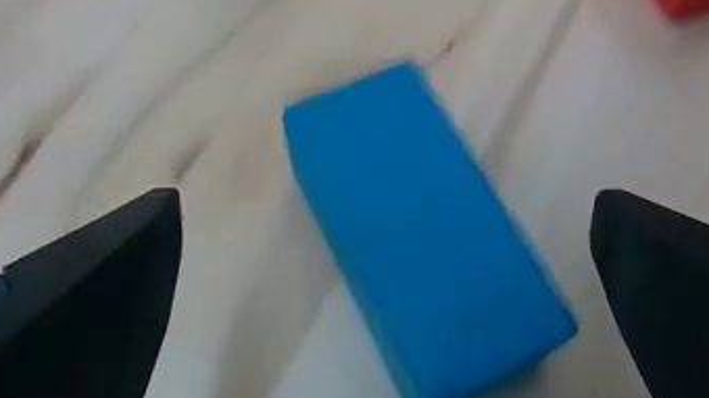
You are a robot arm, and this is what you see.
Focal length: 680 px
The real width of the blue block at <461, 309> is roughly 3 cm.
